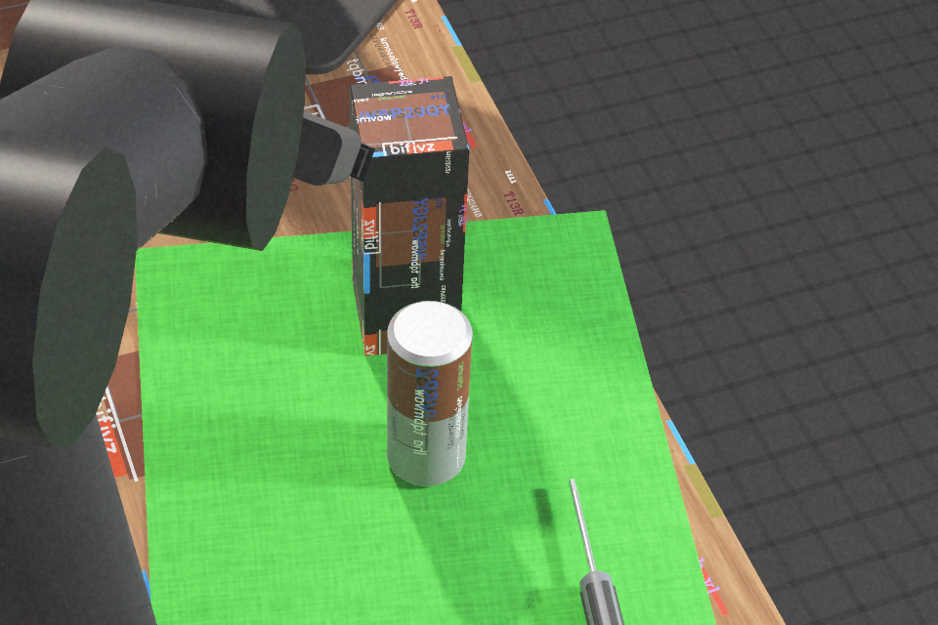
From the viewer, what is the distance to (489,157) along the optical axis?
1.498 m

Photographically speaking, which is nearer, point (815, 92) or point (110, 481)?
point (110, 481)

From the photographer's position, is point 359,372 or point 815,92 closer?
point 359,372

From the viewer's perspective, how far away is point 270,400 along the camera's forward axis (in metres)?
1.332

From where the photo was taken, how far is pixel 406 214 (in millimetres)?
1259

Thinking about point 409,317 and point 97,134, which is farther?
point 409,317

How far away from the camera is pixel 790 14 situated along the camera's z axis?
2.959 metres

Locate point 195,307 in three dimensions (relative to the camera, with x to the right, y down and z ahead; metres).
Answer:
(-0.196, -0.004, 1.386)

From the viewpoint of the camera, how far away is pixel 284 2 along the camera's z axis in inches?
62.83

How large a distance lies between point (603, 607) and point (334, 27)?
0.590m

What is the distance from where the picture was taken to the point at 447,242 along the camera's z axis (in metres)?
1.286

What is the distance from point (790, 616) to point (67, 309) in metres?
1.773

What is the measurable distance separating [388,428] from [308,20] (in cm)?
45.2

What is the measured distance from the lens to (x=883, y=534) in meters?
2.329

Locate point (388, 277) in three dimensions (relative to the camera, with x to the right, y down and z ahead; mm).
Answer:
(-54, -23, 1302)

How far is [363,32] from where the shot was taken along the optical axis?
5.173ft

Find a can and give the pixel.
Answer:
(428, 392)

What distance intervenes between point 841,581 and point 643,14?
1.034m
